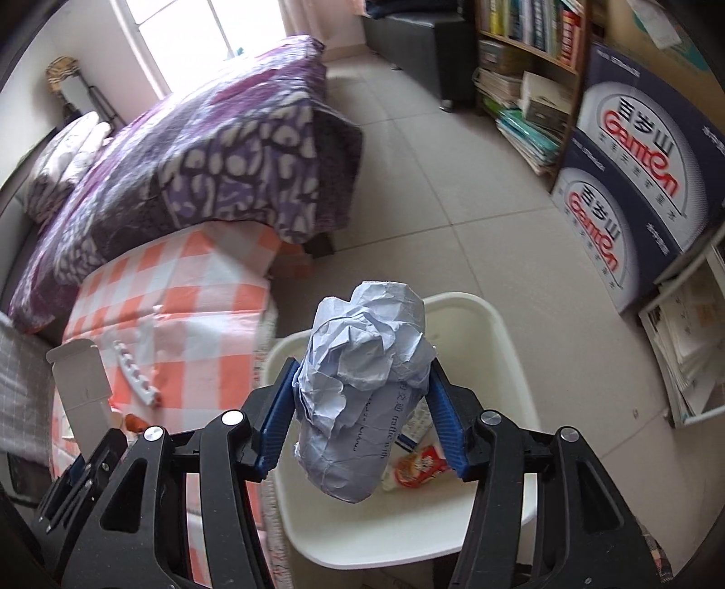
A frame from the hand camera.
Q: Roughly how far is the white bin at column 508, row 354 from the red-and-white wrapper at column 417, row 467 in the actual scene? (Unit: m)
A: 0.254 m
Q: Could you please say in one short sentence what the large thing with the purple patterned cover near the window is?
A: It is a bed.
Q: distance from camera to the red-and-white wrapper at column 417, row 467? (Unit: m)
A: 0.355 m
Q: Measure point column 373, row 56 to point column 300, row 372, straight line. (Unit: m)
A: 2.272 m
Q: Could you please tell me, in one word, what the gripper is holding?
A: Paper
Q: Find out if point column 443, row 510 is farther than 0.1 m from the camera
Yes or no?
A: yes
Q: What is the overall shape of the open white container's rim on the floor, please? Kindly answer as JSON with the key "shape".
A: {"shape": "rounded rectangle"}
